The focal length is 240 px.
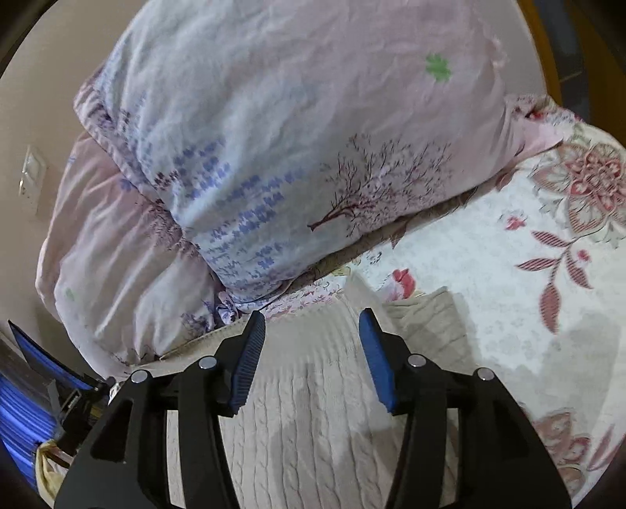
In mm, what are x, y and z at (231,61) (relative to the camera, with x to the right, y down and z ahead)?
(-61, -145, 130)

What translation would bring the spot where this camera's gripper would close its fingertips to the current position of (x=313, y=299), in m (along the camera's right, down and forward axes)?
(0.000, 0.009, 0.112)

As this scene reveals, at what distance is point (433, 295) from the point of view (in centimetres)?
14.5

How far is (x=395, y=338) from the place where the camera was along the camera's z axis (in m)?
0.091

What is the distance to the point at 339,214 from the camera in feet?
0.687

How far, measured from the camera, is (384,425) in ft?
0.359

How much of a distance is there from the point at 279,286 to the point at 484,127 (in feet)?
0.896

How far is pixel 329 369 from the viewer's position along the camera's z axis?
16.2cm

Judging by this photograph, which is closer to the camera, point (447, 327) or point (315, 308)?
point (447, 327)

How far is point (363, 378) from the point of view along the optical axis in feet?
0.466

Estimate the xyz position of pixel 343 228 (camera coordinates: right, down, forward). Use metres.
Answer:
(0.029, -0.024, 0.220)

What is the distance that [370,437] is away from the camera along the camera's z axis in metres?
0.108

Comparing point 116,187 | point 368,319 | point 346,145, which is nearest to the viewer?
point 368,319

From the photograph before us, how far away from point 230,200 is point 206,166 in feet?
0.121

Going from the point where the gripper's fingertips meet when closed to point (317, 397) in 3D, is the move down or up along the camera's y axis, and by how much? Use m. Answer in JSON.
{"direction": "down", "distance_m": 0.064}

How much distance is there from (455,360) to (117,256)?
34.8cm

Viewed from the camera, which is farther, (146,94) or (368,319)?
(146,94)

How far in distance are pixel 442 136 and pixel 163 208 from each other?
12.01 inches

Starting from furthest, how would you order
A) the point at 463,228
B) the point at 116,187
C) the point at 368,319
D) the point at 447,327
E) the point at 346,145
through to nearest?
the point at 116,187 → the point at 463,228 → the point at 346,145 → the point at 447,327 → the point at 368,319

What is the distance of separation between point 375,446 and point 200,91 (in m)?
0.273

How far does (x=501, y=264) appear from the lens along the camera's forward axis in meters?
0.147

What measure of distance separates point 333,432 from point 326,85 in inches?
9.11

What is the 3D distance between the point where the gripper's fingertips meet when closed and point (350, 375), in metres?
0.056

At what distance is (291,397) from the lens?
0.518ft

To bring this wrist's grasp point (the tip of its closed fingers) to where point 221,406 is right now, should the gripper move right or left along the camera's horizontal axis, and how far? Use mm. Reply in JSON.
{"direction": "left", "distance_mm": 29}

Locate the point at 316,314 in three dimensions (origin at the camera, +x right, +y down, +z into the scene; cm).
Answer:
(0.4, 5.6, 21.9)

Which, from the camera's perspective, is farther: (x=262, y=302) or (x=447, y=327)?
(x=262, y=302)
